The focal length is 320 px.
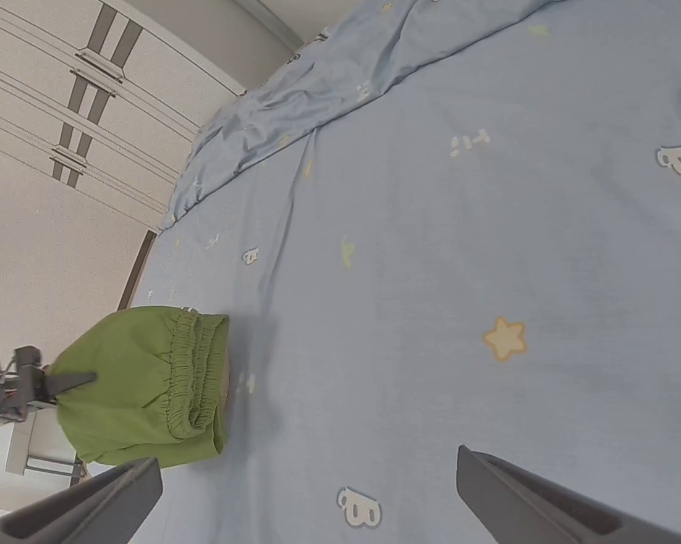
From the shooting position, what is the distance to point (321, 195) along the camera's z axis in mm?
514

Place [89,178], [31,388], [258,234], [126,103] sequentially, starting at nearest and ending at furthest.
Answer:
[31,388] < [258,234] < [126,103] < [89,178]

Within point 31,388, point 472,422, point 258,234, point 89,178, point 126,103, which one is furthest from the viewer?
point 89,178

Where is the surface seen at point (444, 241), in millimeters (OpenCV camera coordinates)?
(108, -33, 330)

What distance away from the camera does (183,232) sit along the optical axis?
0.96 meters

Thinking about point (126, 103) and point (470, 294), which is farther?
point (126, 103)

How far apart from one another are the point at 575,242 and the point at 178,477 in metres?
0.63

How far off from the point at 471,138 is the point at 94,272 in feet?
10.21

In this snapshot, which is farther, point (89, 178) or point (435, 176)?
point (89, 178)

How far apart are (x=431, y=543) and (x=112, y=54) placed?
5.451 ft

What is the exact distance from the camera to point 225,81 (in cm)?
112.4

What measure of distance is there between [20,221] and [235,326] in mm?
2800

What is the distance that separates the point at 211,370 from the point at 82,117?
1.68 meters

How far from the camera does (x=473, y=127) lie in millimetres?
371

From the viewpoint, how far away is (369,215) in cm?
42.1

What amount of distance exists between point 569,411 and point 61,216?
3269 mm

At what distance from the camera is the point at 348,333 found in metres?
0.35

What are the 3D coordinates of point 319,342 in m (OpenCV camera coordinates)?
(-0.024, 0.084, 0.375)

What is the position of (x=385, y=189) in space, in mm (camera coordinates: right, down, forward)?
(60, -109, 422)

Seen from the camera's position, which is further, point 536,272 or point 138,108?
point 138,108

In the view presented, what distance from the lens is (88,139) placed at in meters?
1.38

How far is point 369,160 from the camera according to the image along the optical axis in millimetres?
474

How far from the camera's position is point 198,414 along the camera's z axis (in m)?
0.36
